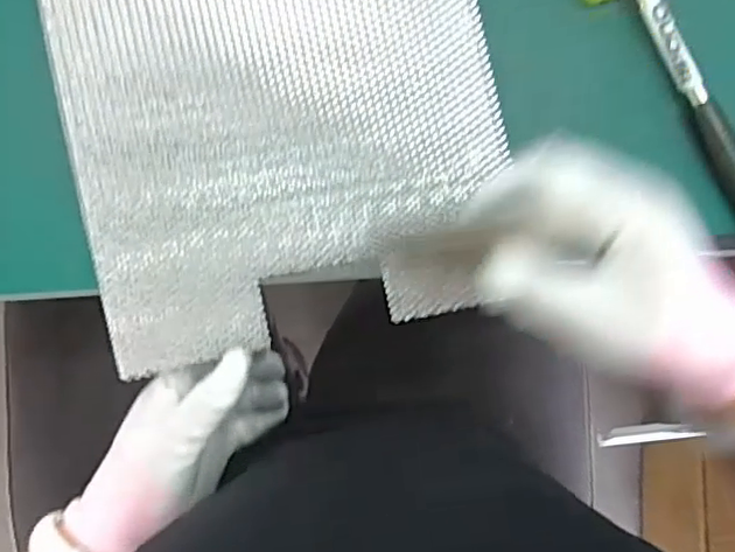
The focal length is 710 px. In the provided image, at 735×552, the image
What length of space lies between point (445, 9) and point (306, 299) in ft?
2.101

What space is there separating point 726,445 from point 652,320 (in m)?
0.101

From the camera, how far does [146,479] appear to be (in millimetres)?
383

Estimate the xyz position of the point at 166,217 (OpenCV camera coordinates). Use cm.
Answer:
(-11.8, -3.4, 42.3)

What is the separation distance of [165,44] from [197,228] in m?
0.110

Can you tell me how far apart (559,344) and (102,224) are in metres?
0.265

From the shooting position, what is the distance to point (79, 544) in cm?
37.3

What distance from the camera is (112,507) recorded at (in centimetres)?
38.2

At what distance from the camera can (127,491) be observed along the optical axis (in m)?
0.383

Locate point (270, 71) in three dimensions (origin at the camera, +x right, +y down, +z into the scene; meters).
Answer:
(-0.058, -0.123, 0.437)

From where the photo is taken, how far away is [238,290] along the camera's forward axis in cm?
42.3

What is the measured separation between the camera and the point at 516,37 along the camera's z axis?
48.9cm

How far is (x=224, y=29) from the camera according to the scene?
436 mm

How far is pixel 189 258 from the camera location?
16.64 inches

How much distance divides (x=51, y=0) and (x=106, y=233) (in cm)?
13.5

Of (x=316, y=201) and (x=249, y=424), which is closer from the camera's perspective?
(x=316, y=201)

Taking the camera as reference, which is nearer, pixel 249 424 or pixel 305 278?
pixel 305 278

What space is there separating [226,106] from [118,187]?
0.259ft

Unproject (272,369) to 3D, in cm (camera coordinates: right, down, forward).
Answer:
(-6.0, 6.0, 45.3)

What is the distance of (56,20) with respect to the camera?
1.360ft
